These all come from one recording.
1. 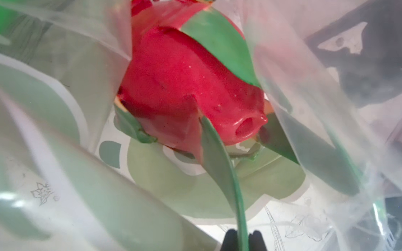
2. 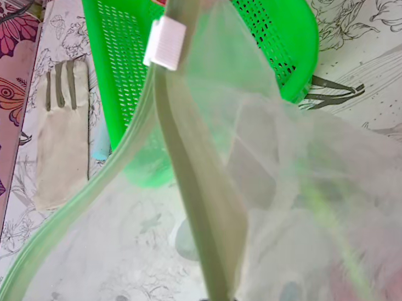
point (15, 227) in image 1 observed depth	0.243 m
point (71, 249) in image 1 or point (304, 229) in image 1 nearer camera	point (71, 249) in image 1
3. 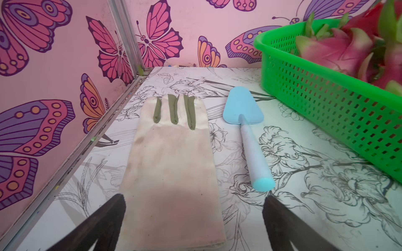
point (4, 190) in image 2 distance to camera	0.816 m
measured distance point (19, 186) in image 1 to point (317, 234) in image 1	0.351 m
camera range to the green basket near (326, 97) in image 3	0.207 m
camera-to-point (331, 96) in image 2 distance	0.403 m
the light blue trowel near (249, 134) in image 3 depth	0.223 m
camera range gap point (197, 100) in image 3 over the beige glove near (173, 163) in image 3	0.095 m
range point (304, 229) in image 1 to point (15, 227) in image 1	0.321 m
